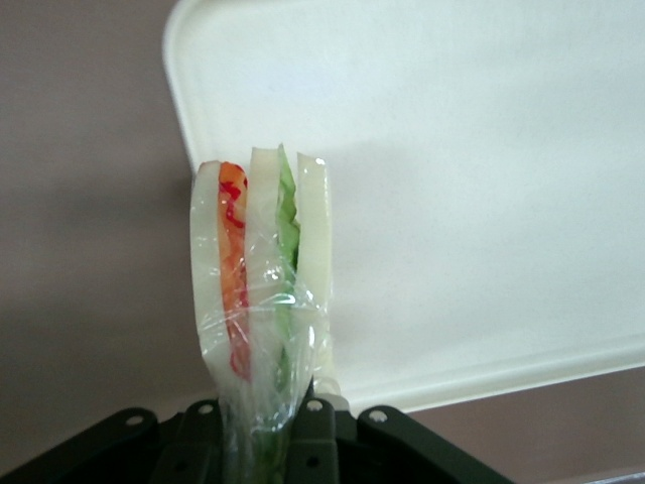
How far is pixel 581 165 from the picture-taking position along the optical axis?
0.787 ft

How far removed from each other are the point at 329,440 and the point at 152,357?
0.194m

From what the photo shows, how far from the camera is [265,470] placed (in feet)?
0.345

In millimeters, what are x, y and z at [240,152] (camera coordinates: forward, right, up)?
(219, -48, 53)

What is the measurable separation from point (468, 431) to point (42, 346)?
298mm

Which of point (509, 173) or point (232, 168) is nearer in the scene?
point (232, 168)

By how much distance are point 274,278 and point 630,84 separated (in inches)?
9.57

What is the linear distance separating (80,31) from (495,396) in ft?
1.122

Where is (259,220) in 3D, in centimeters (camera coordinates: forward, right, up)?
(13.7, -2.3, 0.9)

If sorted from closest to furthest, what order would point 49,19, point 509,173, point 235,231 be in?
point 235,231
point 49,19
point 509,173

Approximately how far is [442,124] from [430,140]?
11 millimetres

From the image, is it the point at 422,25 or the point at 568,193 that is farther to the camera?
the point at 568,193

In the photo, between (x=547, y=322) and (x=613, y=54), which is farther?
(x=547, y=322)

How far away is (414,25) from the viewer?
0.684 feet

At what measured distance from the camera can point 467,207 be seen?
0.790 ft

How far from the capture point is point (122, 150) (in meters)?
0.214

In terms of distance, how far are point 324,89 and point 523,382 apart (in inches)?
9.65

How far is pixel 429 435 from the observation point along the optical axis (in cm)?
10.3

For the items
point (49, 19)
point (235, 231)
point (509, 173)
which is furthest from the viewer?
point (509, 173)

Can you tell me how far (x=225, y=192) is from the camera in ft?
0.466

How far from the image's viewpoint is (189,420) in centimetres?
11.0

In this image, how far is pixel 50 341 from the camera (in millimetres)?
243

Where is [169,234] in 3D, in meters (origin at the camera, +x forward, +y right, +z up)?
(0.230, -0.092, 0.008)
